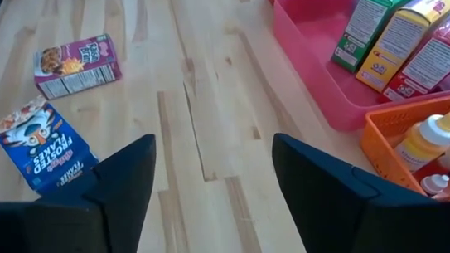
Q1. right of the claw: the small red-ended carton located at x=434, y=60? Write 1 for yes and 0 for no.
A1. 1

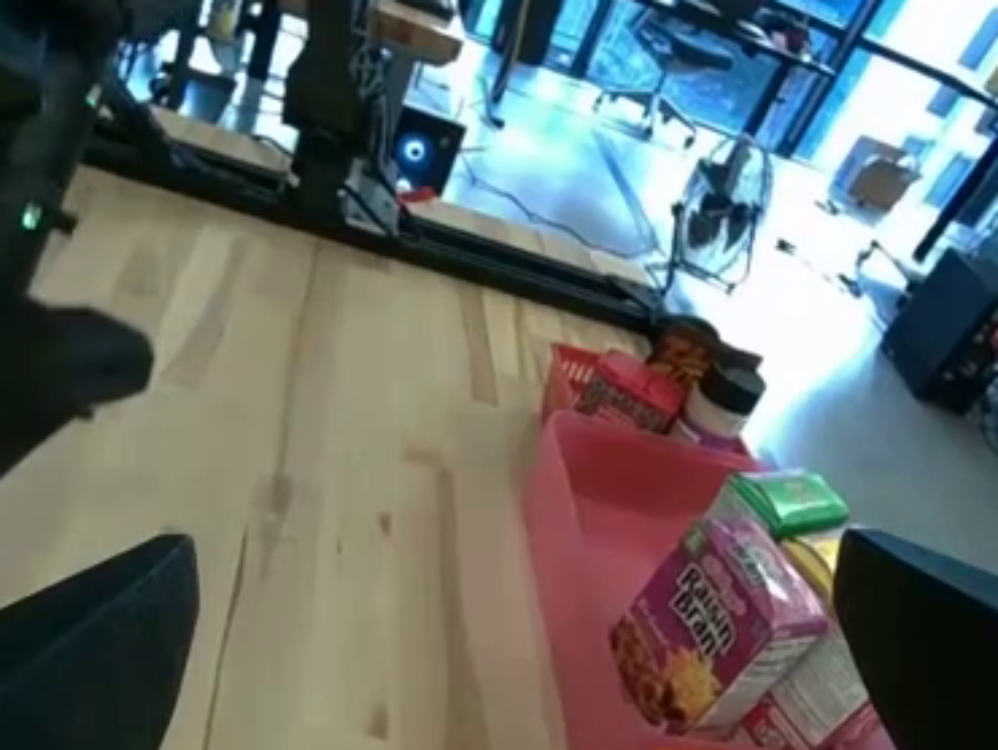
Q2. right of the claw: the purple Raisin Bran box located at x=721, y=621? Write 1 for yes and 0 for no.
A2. 1

